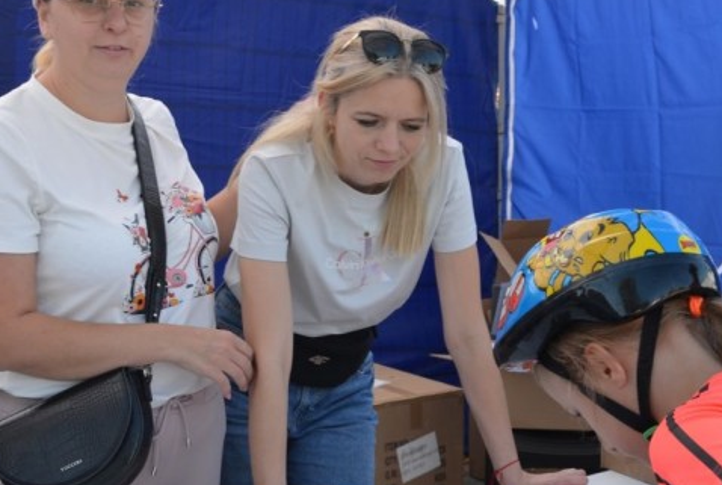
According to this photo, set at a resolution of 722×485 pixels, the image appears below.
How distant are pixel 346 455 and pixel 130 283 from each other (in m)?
0.58

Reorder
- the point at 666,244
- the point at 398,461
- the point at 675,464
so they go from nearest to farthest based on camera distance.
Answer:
the point at 675,464, the point at 666,244, the point at 398,461

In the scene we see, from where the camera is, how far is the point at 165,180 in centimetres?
197

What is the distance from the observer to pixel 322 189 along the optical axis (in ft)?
6.66

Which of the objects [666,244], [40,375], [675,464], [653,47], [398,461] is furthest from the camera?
[653,47]

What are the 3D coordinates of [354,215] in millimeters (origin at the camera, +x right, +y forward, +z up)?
(-12, 2052, 51)

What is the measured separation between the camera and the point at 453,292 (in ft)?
7.27

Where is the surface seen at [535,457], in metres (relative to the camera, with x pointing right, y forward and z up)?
(0.67, 4.06, -0.83)

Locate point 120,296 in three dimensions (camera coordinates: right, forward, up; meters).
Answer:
(-0.40, 1.82, -0.09)

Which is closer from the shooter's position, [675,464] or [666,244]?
[675,464]

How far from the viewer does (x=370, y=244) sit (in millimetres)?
2085

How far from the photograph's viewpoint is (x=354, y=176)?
2034 millimetres

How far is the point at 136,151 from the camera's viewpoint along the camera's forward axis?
193cm

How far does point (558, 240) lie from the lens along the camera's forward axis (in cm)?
127

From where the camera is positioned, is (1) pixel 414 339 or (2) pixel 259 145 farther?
(1) pixel 414 339

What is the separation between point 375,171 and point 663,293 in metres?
0.93

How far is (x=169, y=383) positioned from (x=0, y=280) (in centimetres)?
33

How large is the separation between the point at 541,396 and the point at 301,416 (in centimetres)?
214

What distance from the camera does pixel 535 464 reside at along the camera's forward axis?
160 inches

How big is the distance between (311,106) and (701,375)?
3.54 ft

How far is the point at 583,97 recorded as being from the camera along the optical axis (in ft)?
16.6

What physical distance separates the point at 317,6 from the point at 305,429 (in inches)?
122

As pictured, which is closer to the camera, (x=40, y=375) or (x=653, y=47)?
(x=40, y=375)
